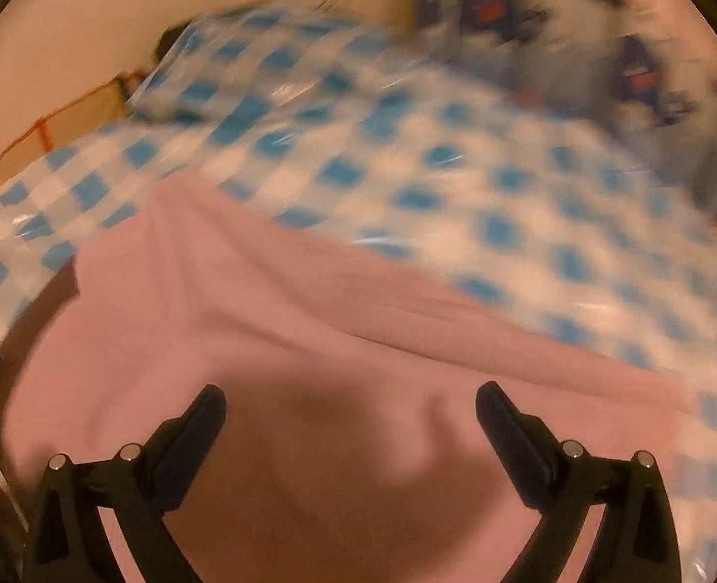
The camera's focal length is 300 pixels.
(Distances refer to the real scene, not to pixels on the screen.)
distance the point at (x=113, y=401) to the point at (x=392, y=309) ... 25.1 cm
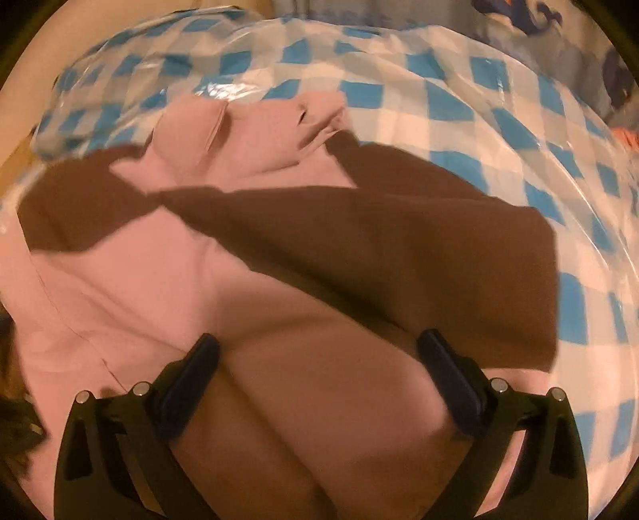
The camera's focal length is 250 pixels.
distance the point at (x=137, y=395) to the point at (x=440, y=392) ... 11.3 cm
